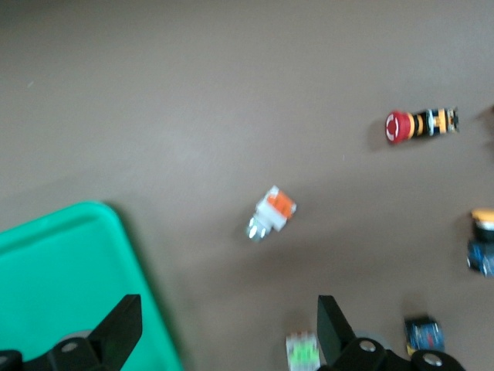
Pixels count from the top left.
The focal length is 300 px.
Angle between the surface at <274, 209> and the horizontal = 2 deg
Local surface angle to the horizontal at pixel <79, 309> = 1 deg
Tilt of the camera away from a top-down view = 3 deg
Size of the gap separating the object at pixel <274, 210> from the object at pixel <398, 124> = 14.5cm
